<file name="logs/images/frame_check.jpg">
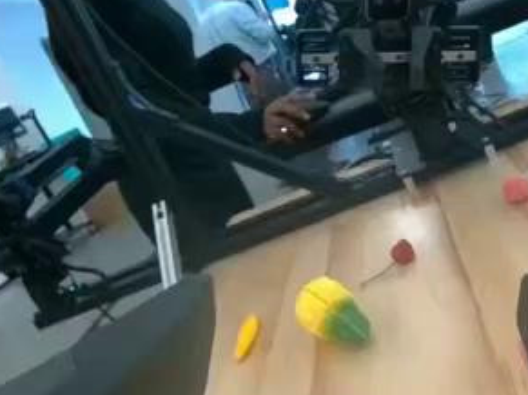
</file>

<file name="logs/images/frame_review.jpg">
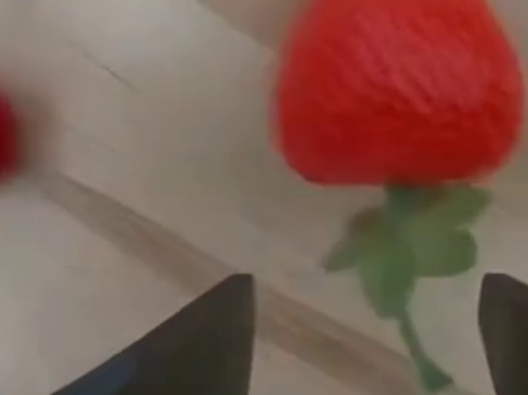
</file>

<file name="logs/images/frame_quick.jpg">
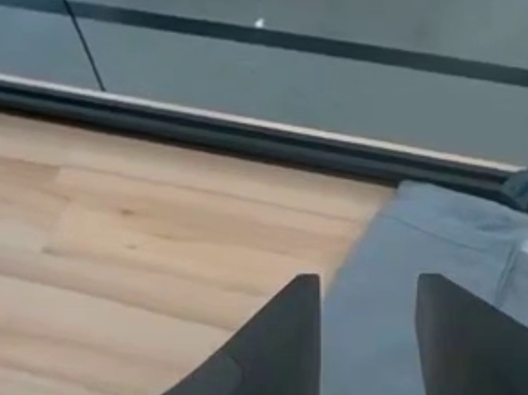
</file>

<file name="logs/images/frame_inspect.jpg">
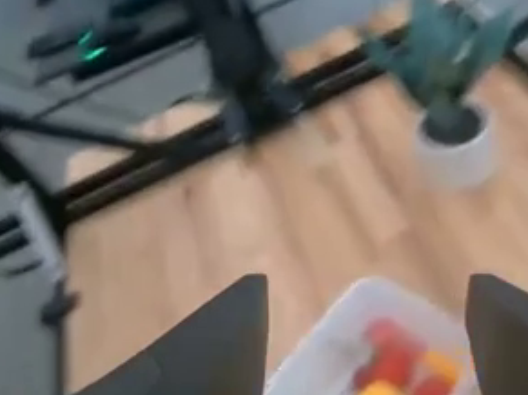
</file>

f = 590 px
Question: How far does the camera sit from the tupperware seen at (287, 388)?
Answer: 57.2 cm

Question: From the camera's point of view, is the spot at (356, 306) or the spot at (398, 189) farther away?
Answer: the spot at (398, 189)

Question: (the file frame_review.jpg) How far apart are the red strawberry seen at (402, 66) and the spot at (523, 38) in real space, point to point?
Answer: 4.2 cm

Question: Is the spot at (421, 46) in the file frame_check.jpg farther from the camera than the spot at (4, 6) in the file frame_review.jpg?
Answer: yes

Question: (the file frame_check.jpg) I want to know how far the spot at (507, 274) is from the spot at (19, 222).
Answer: 62.6 cm

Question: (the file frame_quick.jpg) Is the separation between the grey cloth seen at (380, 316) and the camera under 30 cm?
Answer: no

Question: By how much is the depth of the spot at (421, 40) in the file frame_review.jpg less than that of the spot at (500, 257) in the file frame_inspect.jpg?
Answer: 56.2 cm

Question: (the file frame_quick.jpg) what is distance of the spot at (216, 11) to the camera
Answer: 190.8 cm

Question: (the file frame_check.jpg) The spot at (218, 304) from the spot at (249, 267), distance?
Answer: 8.1 cm

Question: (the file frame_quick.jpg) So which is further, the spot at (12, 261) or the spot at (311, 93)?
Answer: the spot at (311, 93)

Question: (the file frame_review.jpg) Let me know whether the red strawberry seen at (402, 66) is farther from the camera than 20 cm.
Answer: no

